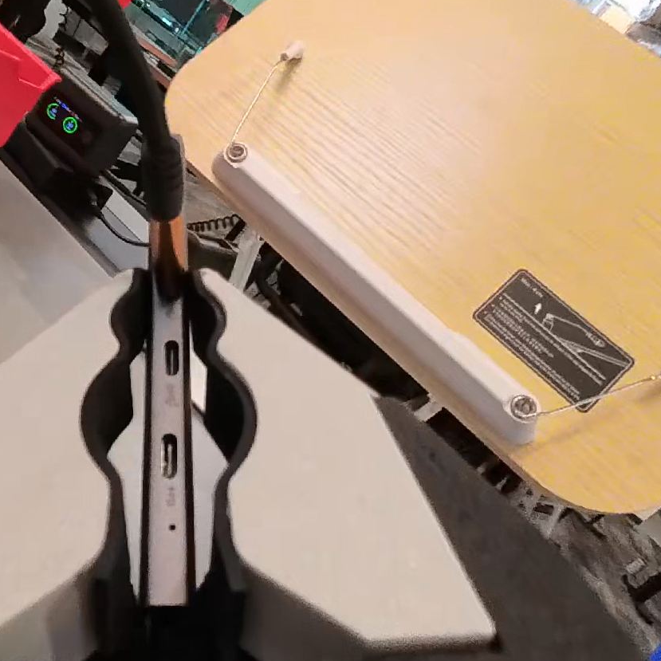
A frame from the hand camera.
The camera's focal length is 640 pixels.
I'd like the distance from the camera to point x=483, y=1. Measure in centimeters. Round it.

42 cm

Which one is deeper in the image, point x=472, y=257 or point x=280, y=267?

point x=280, y=267

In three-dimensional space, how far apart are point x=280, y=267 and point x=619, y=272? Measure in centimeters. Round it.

162 cm

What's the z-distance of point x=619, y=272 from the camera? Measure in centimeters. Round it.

38 cm

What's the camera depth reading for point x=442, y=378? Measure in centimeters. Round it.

34 cm

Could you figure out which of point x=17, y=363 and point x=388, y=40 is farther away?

point x=388, y=40

